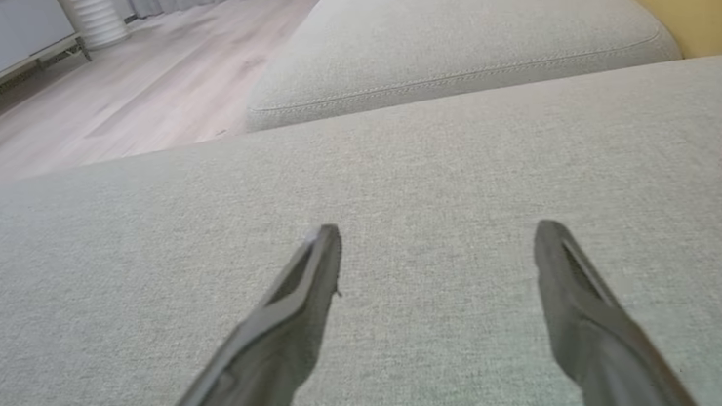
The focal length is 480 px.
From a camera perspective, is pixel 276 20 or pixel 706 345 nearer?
pixel 706 345

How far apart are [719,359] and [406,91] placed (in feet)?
1.497

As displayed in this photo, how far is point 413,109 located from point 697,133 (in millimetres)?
209

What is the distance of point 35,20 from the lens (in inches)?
100.17

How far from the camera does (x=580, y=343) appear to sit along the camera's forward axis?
0.247ft

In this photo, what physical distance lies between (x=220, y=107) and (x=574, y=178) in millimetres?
1579

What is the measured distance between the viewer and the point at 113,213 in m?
0.346

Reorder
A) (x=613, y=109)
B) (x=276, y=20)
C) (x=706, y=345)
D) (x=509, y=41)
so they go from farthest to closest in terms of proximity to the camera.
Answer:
1. (x=276, y=20)
2. (x=509, y=41)
3. (x=613, y=109)
4. (x=706, y=345)

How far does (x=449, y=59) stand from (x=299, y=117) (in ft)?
0.627

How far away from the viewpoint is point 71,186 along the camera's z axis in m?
0.419

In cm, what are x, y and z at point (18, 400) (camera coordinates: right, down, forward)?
(-14.6, 8.5, 22.4)

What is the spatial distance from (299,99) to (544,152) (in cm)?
37.9

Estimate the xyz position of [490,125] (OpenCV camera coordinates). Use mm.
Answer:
(88, -53, 321)

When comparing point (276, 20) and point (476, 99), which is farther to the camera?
point (276, 20)

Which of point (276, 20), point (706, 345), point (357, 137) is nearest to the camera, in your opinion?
point (706, 345)

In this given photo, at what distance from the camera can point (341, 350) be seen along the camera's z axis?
19.4cm

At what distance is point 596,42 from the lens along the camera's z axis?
50.9cm

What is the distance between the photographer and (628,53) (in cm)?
50.0

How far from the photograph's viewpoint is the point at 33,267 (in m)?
0.313

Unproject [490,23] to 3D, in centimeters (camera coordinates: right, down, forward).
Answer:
(16.0, -22.3, 58.0)

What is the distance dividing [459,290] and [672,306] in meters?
0.083

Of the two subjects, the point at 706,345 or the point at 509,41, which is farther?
the point at 509,41

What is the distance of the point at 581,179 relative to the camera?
0.794ft
